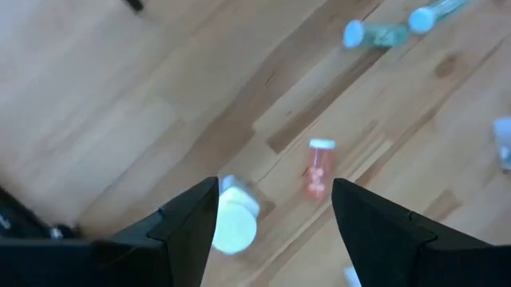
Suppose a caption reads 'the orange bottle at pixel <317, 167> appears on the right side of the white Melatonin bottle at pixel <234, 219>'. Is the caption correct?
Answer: Yes
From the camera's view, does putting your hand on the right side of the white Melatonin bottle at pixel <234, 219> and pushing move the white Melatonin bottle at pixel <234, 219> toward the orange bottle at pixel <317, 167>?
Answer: No
